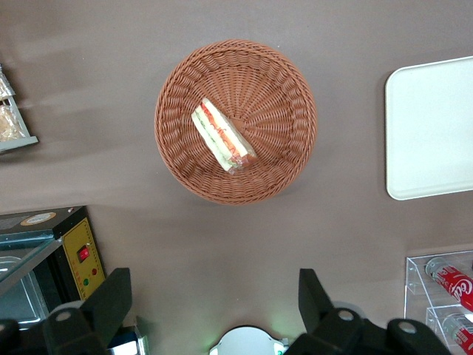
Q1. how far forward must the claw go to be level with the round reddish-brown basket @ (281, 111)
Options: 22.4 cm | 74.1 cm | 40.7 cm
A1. 40.7 cm

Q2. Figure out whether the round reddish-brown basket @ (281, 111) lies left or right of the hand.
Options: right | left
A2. right

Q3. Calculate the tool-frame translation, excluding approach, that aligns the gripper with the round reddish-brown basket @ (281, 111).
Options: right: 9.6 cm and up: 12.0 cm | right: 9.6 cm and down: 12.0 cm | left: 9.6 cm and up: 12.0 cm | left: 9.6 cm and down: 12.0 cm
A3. right: 9.6 cm and up: 12.0 cm

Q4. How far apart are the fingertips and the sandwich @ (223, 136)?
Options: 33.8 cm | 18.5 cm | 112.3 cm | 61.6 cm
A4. 33.8 cm

